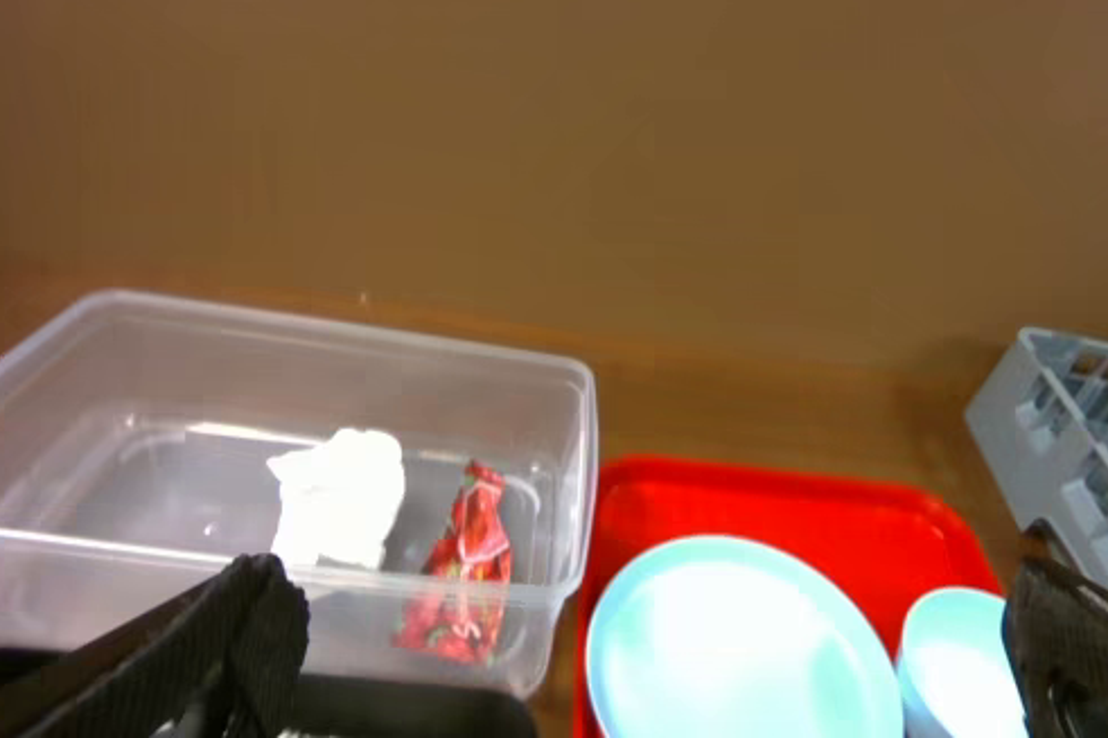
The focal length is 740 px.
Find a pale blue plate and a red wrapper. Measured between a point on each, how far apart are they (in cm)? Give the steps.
Pale blue plate: pixel (732, 651), depth ≈ 44.5 cm
Red wrapper: pixel (452, 624), depth ≈ 35.1 cm
Gap in the image plane ≈ 15.4 cm
Depth gap = 44.5 − 35.1 = 9.4 cm
Distance = √(gap in the image plane² + depth gap²) = √(15.4² + 9.4²) = 18.0 cm
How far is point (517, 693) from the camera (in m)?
0.393
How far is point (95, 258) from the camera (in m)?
0.626
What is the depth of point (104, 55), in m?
0.537
